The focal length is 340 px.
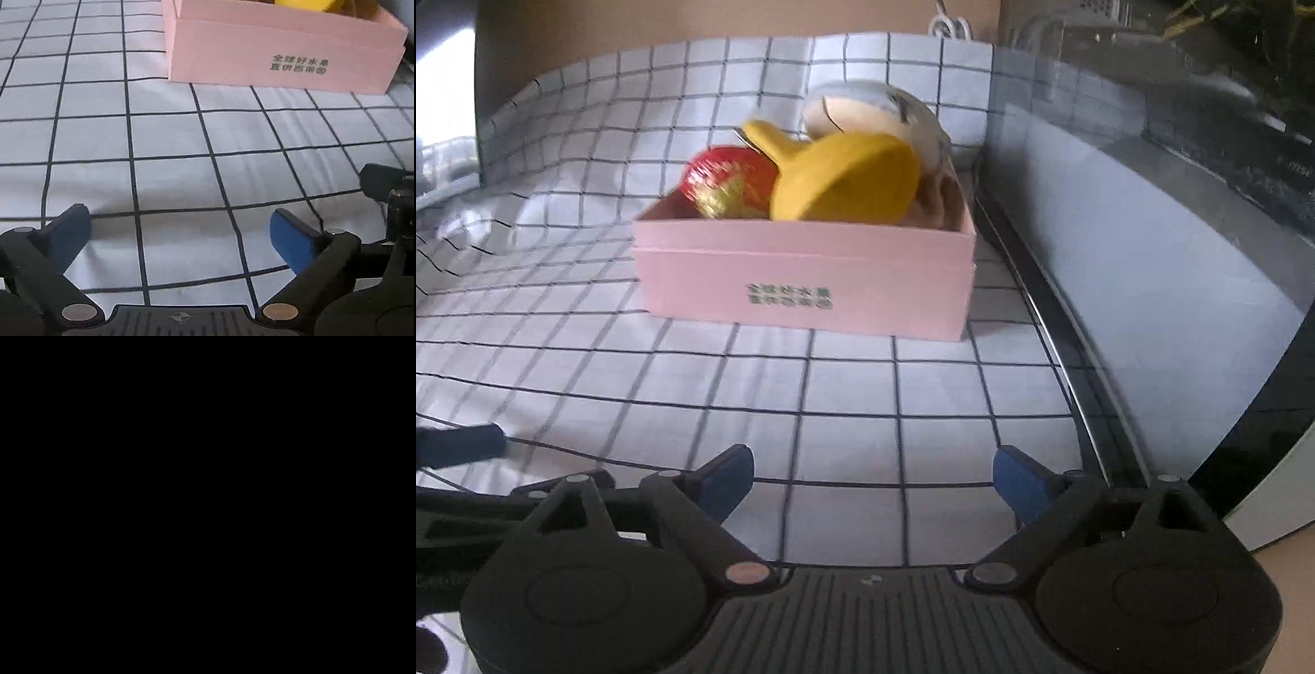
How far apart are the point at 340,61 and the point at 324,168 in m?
0.10

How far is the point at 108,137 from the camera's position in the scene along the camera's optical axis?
19.7 cm

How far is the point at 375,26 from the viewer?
22.2 centimetres

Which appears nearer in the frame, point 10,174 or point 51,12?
point 10,174

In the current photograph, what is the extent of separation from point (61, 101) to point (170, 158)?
0.09 metres

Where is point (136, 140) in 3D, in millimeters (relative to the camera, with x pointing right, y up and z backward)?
(-42, 16, -199)

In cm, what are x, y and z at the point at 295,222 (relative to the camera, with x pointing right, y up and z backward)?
(3.5, -2.2, -12.8)

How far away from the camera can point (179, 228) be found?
0.538 ft

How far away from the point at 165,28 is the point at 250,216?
17.7 cm

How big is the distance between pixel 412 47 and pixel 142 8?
28.2 centimetres

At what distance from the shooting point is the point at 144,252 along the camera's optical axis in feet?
0.50

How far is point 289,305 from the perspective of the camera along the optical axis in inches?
2.59

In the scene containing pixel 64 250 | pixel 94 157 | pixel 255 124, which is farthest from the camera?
pixel 255 124

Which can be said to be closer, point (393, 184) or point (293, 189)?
point (393, 184)

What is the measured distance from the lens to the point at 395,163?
0.22 metres

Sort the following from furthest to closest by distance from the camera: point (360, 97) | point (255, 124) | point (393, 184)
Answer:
point (360, 97) > point (255, 124) > point (393, 184)

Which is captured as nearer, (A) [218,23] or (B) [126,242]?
(B) [126,242]

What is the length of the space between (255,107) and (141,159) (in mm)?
93

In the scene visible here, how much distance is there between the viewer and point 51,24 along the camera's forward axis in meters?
0.28

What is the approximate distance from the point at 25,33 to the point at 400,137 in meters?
0.34

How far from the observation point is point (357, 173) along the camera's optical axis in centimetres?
20.8

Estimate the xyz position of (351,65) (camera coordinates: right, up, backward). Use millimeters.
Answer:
(117, 79, -247)

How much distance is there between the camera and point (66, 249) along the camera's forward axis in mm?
116
